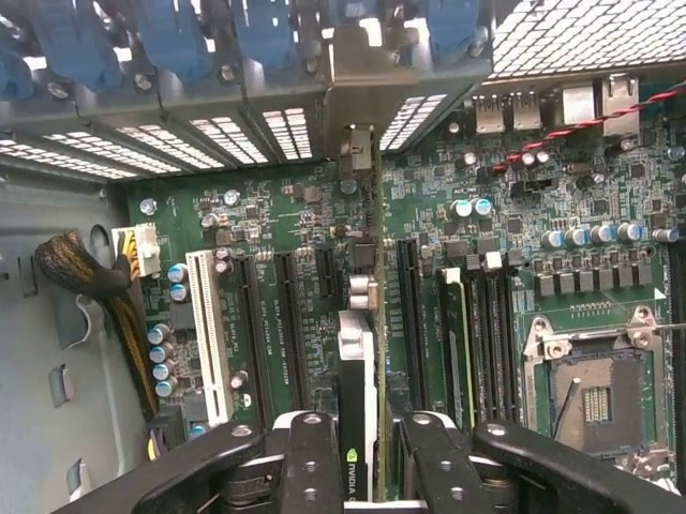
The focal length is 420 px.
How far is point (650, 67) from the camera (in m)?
0.179
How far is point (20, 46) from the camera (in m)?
0.093
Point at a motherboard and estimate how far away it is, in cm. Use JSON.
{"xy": [527, 284], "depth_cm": 21.9}
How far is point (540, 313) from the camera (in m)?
0.221
